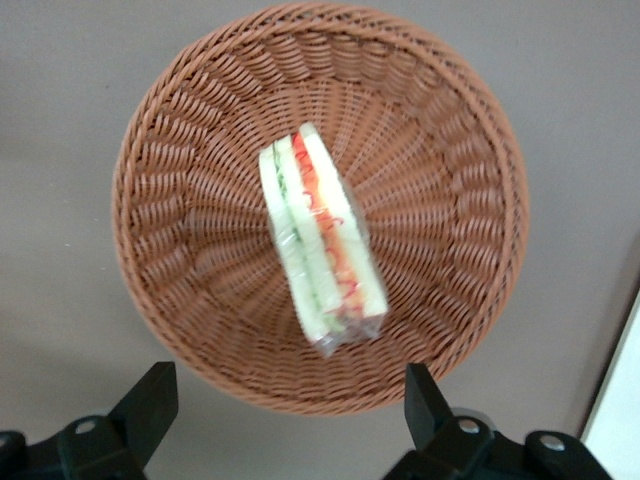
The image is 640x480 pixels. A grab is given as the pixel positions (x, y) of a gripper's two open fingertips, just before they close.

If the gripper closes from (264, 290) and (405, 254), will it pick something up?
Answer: Yes

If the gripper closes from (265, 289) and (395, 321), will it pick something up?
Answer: Yes

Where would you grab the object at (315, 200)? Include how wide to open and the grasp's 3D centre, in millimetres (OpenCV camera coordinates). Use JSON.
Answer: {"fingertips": [[269, 278], [383, 222]], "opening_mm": 77, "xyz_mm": [1, 4, 232]}

